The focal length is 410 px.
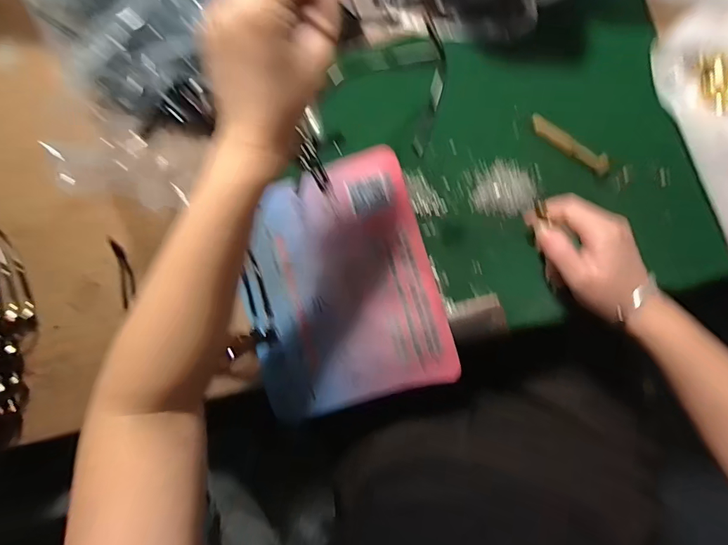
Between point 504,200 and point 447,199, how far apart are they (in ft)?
0.175

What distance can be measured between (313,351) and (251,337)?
7.0 cm

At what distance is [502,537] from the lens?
0.454 m

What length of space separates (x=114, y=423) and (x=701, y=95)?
0.540m

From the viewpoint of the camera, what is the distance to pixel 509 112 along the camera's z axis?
42.1cm

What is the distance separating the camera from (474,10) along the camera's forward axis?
408 millimetres

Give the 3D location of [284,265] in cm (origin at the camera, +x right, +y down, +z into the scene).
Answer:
(-8.3, -0.8, 42.6)

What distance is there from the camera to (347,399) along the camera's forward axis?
414 mm

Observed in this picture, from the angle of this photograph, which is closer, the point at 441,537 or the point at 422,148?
the point at 422,148

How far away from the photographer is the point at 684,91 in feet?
1.213

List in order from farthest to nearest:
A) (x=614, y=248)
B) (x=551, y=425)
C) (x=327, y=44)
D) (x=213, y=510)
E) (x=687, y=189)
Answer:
(x=213, y=510)
(x=551, y=425)
(x=687, y=189)
(x=614, y=248)
(x=327, y=44)

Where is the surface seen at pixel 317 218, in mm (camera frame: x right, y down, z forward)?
(-47, -55, 422)

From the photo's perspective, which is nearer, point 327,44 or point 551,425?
point 327,44

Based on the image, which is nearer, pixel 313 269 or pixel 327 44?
pixel 327 44

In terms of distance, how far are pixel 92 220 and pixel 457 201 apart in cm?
41.2

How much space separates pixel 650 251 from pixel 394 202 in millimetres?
265

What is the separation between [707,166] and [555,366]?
243mm

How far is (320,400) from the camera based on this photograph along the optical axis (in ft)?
1.360

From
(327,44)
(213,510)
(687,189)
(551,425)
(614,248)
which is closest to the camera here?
(327,44)

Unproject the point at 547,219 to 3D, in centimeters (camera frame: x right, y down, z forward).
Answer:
(15.6, -4.5, 34.8)

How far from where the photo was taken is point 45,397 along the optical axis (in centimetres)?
48.5

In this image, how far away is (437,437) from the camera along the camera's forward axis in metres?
0.498

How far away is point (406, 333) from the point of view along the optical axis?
0.403m
